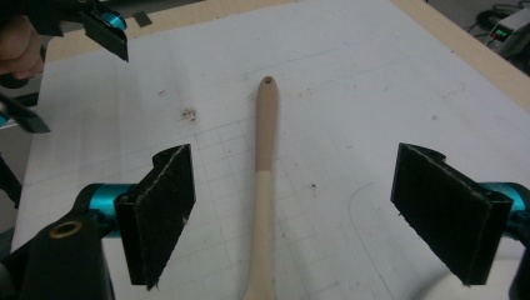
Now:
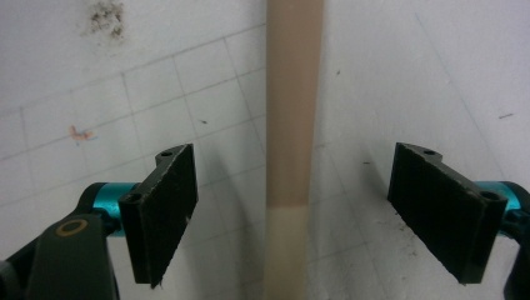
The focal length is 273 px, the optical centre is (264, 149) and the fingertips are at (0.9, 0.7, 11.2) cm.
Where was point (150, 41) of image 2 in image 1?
[207, 123]
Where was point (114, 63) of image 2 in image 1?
[191, 130]
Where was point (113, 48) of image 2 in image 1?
[191, 125]
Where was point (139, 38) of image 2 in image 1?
[202, 121]
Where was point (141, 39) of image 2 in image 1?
[203, 122]
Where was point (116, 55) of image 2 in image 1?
[192, 128]
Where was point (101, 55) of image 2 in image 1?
[186, 128]
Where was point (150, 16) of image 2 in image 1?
[207, 114]
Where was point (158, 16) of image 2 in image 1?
[211, 114]
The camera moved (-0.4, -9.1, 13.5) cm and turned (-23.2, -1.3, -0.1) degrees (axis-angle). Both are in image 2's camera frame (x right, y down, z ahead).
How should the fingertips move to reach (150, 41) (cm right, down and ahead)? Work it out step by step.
Match in image 1: (207, 123)
Lens distortion: small
Without the rotation = (207, 123) rotated by (23.2, 1.3, 0.1) degrees = (207, 0)
Disparity in x = 207 - 150 = 57 px
Pixels from centre = 207 - 264 = -57 px
Depth = (focal length * move right - pixels from centre * move ahead) / disparity = (273 * (-0.4) - (-57) * 13.5) / 57 = (-109.2 - (-769.5)) / 57 = 660.3 / 57 = 11.6 cm
Right of the camera = (x - centre x) * depth / focal length = (150 - 264) * 11.6 / 273 = -4.8 cm
Down from the camera = (y - centre y) * depth / focal length = (41 - 149) * 11.6 / 273 = -4.6 cm
Offset = (right, down, depth) - fingertips = (-4.8, -4.6, 11.6) - (0.9, 0.7, 11.2) = (-5.7, -5.3, 0.4) cm
Between the fingers? no
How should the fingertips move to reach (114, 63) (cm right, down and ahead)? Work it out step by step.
Match in image 1: (191, 130)
Lens distortion: small
Without the rotation = (191, 130) rotated by (23.2, 1.3, 0.1) degrees = (189, 9)
Disparity in x = 189 - 114 = 75 px
Pixels from centre = 189 - 264 = -75 px
Depth = (focal length * move right - pixels from centre * move ahead) / disparity = (273 * (-0.4) - (-75) * 13.5) / 75 = (-109.2 - (-1012.5)) / 75 = 903.3 / 75 = 12.0 cm
Right of the camera = (x - centre x) * depth / focal length = (114 - 264) * 12.0 / 273 = -6.6 cm
Down from the camera = (y - centre y) * depth / focal length = (63 - 149) * 12.0 / 273 = -3.8 cm
Offset = (right, down, depth) - fingertips = (-6.6, -3.8, 12.0) - (0.9, 0.7, 11.2) = (-7.5, -4.5, 0.8) cm
Between the fingers? no
